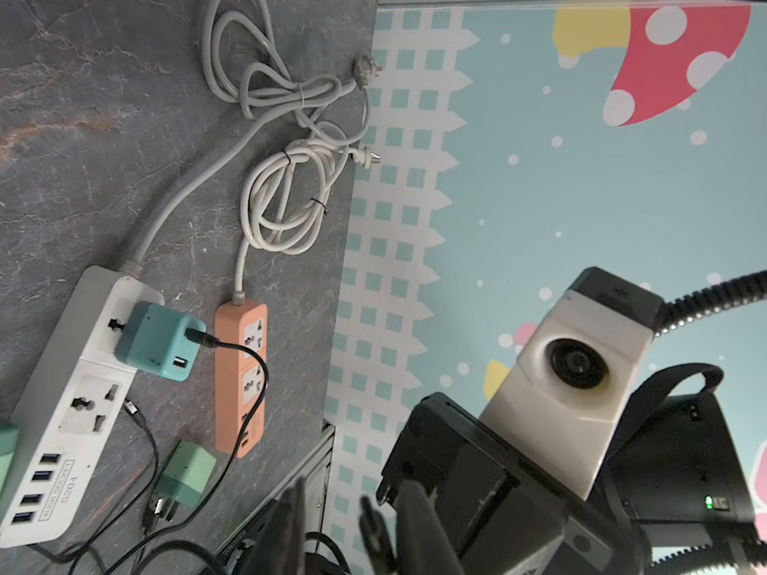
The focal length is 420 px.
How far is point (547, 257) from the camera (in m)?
0.649
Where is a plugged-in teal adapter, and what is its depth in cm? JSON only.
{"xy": [157, 349], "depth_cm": 26.8}
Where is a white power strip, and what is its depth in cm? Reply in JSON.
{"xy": [69, 404], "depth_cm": 25.6}
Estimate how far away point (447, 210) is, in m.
0.704
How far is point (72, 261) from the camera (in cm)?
27.4
